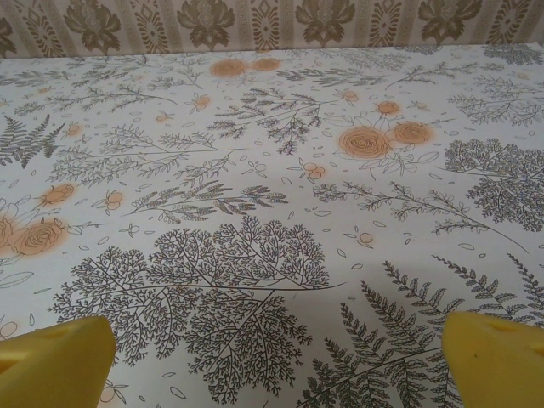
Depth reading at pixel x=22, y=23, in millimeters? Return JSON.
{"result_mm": 410}
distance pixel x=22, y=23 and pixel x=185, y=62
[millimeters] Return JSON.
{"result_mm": 227}
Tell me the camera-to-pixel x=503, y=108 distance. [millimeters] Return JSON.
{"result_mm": 288}
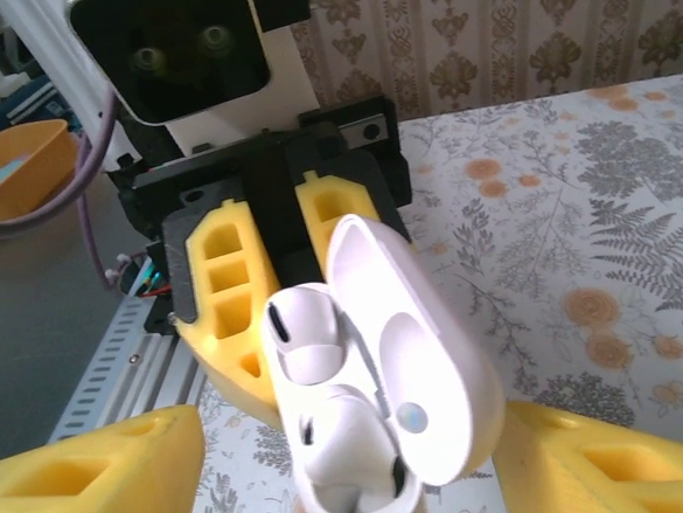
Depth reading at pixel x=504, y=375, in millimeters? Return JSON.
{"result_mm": 335}
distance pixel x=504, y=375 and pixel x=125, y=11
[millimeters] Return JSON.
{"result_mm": 322}
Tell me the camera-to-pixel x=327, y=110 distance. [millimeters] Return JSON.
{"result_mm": 164}
